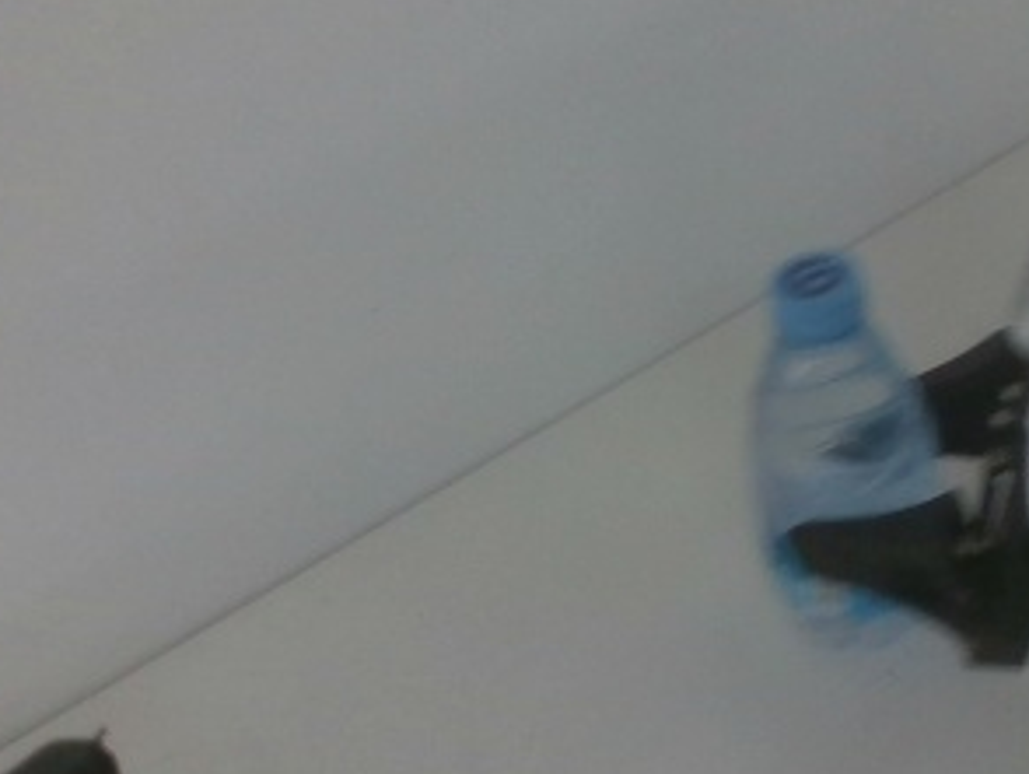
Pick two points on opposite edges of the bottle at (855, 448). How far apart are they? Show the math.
Physical span: about 5.9 cm
Opposite edges: (754, 448), (936, 448)
Span in pixels = 936 - 754 = 182 px
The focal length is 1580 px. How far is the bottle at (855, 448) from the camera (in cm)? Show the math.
Depth = focal length * physical span / span in pixels = 1580 * 5.9 / 182 = 51.2 cm
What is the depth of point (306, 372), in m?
0.671
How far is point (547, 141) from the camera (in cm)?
67.3
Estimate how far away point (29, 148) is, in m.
0.550
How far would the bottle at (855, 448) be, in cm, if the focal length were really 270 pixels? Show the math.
Depth = focal length * physical span / span in pixels = 270 * 5.9 / 182 = 8.8 cm
